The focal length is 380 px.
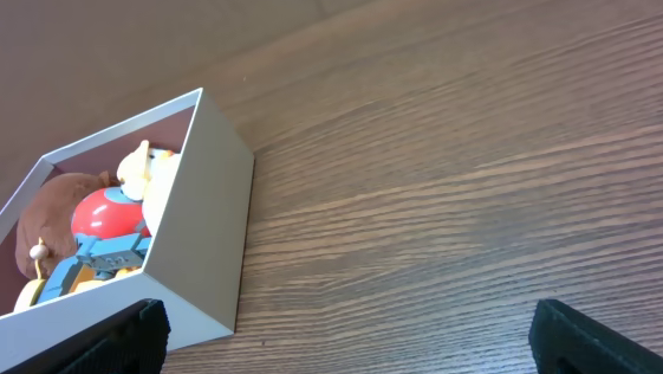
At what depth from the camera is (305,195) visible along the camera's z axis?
1.105 ft

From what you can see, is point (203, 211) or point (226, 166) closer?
point (203, 211)

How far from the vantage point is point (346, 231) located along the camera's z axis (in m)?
0.294

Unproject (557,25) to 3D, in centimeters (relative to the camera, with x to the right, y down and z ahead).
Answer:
(21.5, -15.4, 35.4)

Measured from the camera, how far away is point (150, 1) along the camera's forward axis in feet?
1.877

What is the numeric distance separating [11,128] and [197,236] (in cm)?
74.9

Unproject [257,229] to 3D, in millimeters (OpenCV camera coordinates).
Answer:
(-64, 36, 334)

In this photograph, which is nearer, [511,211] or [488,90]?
[511,211]

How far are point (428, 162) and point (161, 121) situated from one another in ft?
0.810

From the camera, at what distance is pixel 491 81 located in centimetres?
33.9

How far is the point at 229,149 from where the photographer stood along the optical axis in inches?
13.96

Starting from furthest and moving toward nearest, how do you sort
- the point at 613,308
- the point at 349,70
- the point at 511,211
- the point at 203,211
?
1. the point at 349,70
2. the point at 203,211
3. the point at 511,211
4. the point at 613,308

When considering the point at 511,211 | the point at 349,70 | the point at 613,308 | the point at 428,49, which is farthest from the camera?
the point at 349,70

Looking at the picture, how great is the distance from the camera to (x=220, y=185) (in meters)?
0.318

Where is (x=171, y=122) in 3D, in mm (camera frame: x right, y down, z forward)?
(-149, -60, 362)

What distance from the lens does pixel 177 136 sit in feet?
1.216

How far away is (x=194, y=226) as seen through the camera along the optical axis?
266 mm

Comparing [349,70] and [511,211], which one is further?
[349,70]

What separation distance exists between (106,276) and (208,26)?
45.2 cm

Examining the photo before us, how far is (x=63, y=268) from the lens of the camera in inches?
11.04

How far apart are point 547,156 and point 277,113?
293mm

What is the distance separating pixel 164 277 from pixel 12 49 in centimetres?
65.9

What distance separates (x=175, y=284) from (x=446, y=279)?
0.539ft
